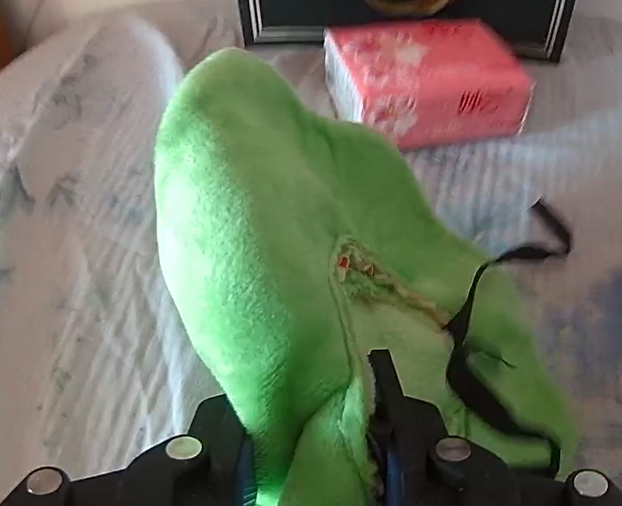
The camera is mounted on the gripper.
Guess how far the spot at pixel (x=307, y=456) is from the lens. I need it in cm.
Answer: 9.0
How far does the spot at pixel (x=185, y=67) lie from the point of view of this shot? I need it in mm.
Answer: 331
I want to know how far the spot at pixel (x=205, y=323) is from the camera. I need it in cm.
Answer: 9.8
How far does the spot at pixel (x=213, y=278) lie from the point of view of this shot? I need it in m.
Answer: 0.097
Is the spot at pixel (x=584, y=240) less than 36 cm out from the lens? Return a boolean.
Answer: true
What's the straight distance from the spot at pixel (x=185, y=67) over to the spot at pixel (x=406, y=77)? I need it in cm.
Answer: 19.0
